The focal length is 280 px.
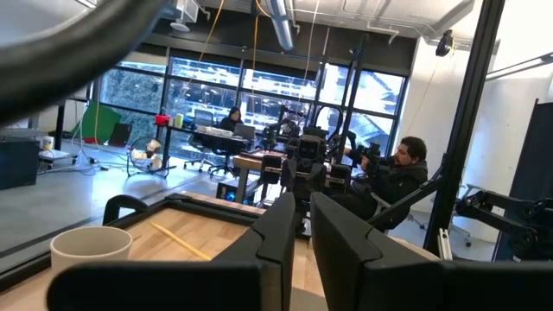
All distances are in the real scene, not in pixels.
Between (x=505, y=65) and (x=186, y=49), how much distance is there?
454.5cm

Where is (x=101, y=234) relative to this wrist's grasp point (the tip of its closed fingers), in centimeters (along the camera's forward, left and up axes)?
(26.1, 24.7, -8.3)

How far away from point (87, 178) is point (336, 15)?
159.62 inches

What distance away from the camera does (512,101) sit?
329.7 cm

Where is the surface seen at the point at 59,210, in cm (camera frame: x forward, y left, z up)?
(258.9, 205.4, -48.7)

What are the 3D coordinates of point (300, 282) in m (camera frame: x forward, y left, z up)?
(0.538, -0.042, -0.238)

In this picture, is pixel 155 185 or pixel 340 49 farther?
pixel 340 49

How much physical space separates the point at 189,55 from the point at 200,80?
0.463m

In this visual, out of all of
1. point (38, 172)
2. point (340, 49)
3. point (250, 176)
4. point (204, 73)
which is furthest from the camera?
point (204, 73)

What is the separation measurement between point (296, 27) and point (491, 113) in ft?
9.655

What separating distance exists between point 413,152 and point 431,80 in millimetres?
2053

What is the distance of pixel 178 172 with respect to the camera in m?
4.767

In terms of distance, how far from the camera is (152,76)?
4758 millimetres

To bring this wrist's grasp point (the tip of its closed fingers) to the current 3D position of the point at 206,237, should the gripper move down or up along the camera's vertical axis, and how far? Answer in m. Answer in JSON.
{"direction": "down", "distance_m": 0.167}

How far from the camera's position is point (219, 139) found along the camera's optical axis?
4249 millimetres

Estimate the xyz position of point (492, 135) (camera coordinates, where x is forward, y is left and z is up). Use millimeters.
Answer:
(3488, -2703, 293)

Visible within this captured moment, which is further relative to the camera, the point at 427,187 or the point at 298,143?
the point at 427,187

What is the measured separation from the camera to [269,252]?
0.061 m

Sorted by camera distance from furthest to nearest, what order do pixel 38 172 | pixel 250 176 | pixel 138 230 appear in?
pixel 38 172 > pixel 250 176 > pixel 138 230

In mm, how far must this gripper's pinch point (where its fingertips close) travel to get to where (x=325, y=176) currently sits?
498

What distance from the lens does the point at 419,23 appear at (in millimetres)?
3714

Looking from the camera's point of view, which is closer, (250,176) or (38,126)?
(250,176)

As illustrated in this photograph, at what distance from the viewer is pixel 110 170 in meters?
4.113

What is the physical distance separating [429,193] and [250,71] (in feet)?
13.723

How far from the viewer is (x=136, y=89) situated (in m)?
4.804

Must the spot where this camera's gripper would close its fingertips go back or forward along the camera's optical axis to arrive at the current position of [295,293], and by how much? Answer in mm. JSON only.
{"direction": "forward", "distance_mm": 387}

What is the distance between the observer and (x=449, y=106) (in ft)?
12.416
